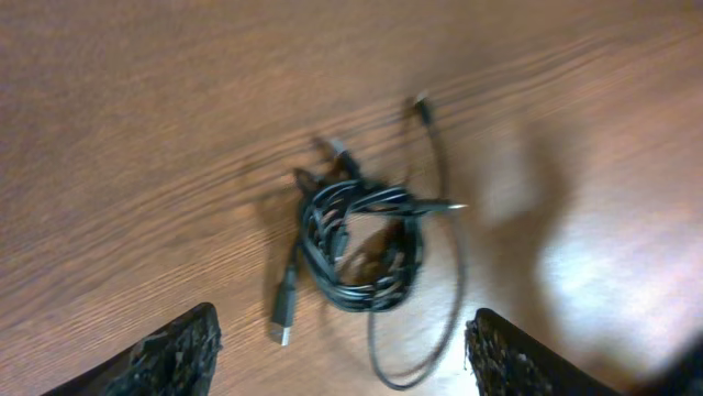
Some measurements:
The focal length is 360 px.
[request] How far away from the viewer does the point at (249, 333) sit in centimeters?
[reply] 23.5 cm
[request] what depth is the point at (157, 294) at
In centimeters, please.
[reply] 21.9 cm
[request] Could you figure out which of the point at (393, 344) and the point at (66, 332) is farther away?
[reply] the point at (393, 344)
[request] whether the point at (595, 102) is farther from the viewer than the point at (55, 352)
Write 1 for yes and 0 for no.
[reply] 1
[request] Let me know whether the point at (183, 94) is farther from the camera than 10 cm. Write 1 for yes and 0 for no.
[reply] 1
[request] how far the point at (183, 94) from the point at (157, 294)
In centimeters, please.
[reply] 12.7 cm
